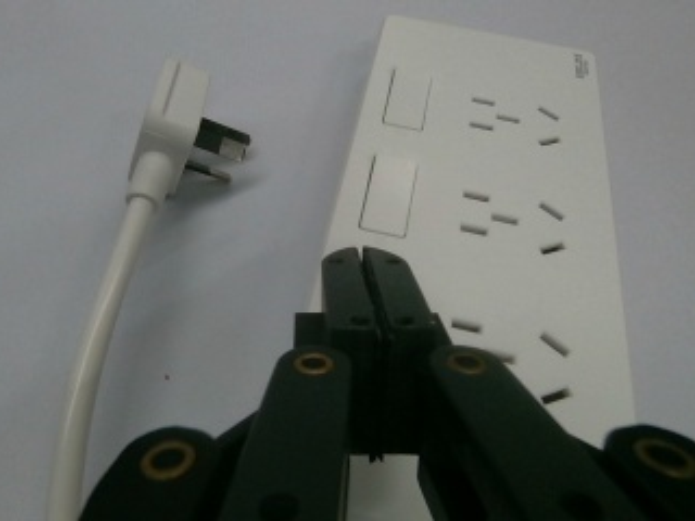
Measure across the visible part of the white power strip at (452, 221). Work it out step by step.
Physical span ~ 8.3 cm
Edges: (336, 200), (616, 253)
Span in pixels = sqrt((616 - 336)**2 + (253 - 200)**2) = 285 px
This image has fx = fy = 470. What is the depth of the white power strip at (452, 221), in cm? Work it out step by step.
Distance = focal length * physical span / span in pixels = 470 * 8.3 / 285 = 13.7 cm
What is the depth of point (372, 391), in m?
0.079
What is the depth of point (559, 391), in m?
0.116
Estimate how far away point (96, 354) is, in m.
0.114
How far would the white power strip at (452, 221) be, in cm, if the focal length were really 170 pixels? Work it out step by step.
Distance = focal length * physical span / span in pixels = 170 * 8.3 / 285 = 5.0 cm
